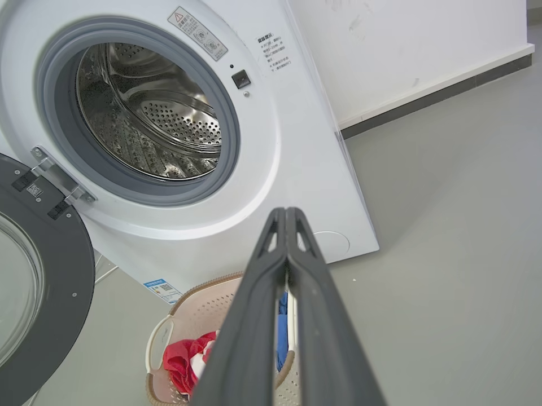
The spot at <363, 270> appears at a camera distance of 0.645 meters.
The spot at <424, 17> appears at a camera distance of 0.818 meters.
The spot at <477, 62> appears at a camera distance of 0.880 meters.
